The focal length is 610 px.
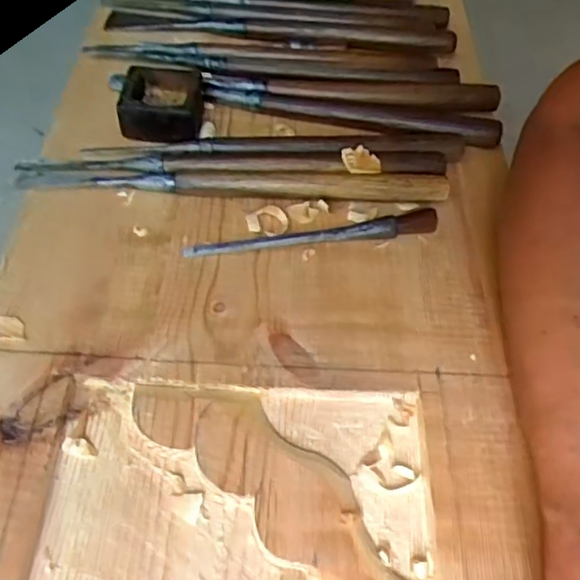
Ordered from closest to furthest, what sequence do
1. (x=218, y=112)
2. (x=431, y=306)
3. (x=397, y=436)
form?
(x=397, y=436)
(x=431, y=306)
(x=218, y=112)

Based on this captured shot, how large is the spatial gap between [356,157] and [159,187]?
11.9 cm

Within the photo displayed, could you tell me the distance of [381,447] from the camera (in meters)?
0.29

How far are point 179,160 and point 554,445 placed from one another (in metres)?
0.25

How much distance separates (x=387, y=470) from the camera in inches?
11.11

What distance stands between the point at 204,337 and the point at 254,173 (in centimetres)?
11.1

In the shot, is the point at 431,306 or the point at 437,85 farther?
the point at 437,85

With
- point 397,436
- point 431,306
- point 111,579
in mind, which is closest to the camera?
point 111,579

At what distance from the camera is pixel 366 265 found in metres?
0.34

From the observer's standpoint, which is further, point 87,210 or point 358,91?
point 358,91

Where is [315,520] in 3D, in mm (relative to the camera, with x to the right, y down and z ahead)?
(11, 99, 262)

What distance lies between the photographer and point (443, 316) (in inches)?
12.79

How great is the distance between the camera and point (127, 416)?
291mm

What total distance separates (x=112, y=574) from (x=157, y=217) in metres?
0.19

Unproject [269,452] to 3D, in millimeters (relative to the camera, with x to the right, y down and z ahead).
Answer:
(-9, 74, 278)

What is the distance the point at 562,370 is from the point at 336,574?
0.419 ft

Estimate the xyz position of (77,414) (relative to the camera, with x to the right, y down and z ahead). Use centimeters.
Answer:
(-10.1, 5.9, 29.0)

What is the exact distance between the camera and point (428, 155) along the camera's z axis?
38.0cm

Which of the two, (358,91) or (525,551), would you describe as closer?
(525,551)

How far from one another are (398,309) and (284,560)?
0.14m

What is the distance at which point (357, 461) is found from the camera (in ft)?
0.93

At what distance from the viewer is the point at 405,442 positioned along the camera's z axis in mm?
290

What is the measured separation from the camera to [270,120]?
410mm
